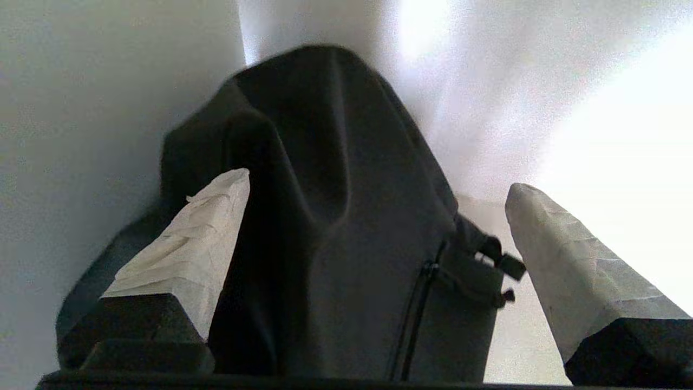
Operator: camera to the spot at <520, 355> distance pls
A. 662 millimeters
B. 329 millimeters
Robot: B
